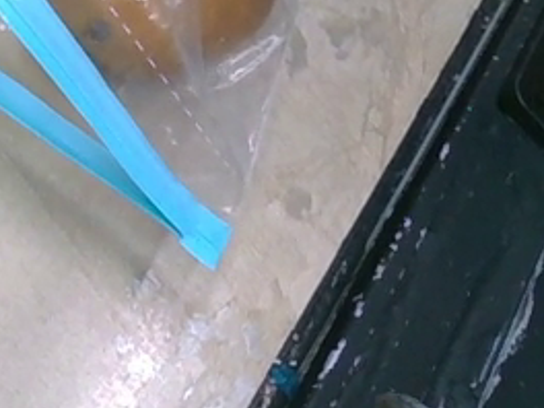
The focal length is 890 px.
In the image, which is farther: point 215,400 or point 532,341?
point 532,341

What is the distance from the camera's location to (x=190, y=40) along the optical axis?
0.281 metres

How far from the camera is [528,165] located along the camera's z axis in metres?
0.408

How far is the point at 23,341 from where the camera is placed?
252 millimetres

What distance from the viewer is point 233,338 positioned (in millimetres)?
296

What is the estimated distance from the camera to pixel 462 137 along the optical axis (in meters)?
0.391

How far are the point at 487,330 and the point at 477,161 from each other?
75 mm

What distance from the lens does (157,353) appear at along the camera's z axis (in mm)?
277

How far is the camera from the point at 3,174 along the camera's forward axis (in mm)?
266

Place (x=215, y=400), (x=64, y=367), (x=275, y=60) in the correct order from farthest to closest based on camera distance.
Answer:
(x=275, y=60) > (x=215, y=400) > (x=64, y=367)

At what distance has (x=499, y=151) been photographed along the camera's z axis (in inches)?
15.81

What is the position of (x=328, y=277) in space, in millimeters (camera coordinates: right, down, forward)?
(20, 27, 328)

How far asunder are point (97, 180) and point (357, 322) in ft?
0.354

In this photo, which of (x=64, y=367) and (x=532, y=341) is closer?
(x=64, y=367)

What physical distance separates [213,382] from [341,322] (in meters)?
0.059

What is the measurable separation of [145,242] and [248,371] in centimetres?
5.5

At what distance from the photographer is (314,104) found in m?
0.352

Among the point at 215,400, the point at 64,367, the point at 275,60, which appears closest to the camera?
the point at 64,367

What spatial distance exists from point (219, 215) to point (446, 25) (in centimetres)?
16.5

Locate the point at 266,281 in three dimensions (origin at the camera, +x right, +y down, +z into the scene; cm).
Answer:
(-0.3, 2.7, 31.1)

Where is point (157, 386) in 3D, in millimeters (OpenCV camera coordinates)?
(-36, 57, 273)
